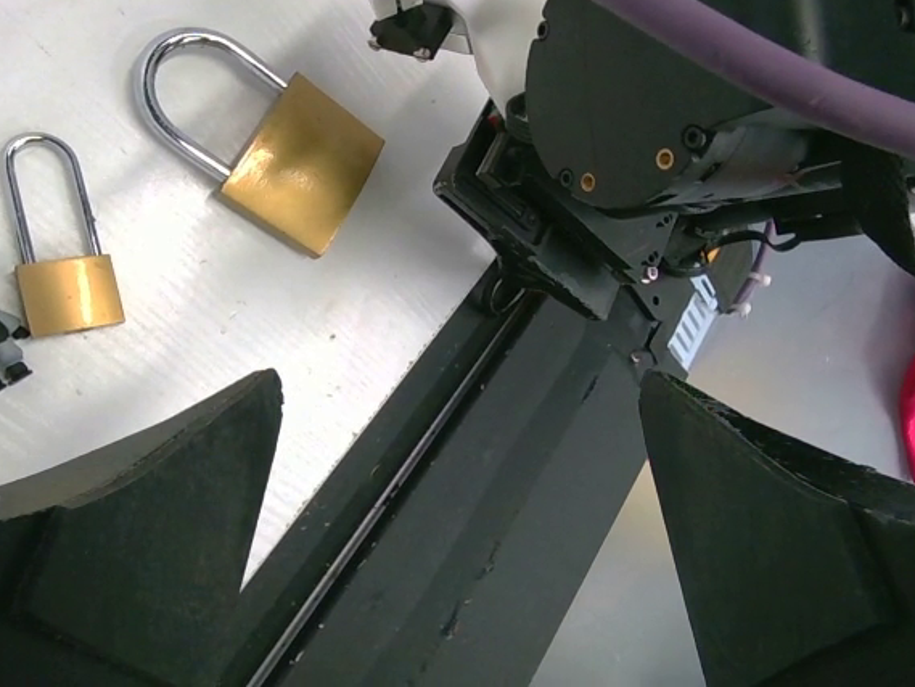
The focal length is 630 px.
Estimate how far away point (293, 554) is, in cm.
27.2
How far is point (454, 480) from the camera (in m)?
0.318
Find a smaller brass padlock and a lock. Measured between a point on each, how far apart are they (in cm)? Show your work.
Smaller brass padlock: at (71, 293), depth ≈ 21.8 cm
Lock: at (299, 172), depth ≈ 26.6 cm
Difference in the image plane ≈ 8.5 cm
Depth difference = 26.6 − 21.8 = 4.8 cm
Distance = √(difference in the image plane² + depth difference²) = √(8.5² + 4.8²) = 9.8 cm
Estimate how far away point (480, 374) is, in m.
0.340
